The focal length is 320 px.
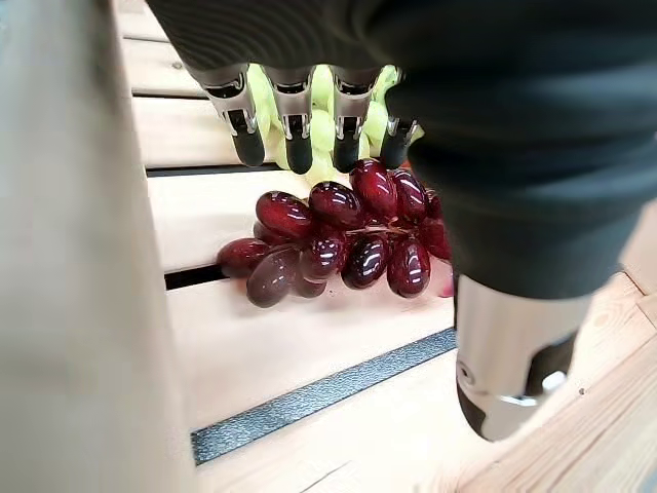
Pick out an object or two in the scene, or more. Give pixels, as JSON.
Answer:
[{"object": "red grapes", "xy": [339, 234]}]

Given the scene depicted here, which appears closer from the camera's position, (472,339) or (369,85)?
(472,339)

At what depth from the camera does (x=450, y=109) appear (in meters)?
0.053

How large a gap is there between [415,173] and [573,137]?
2.9 cm

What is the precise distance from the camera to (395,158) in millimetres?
175

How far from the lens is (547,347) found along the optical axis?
75mm

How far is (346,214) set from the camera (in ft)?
0.633

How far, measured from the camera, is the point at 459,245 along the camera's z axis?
0.071 meters

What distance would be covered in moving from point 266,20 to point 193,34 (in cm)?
2.1

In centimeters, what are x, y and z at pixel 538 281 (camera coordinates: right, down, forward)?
(4.0, 0.3, 6.3)

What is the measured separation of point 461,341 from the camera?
88 millimetres

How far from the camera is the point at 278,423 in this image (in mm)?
181

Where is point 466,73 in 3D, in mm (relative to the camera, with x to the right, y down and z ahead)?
(20, -29, 49)

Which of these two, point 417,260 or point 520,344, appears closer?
point 520,344

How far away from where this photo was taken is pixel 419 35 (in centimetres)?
5.0

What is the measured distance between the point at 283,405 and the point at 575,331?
0.157 meters

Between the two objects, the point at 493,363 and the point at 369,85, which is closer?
the point at 493,363

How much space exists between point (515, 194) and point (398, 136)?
4.95 inches
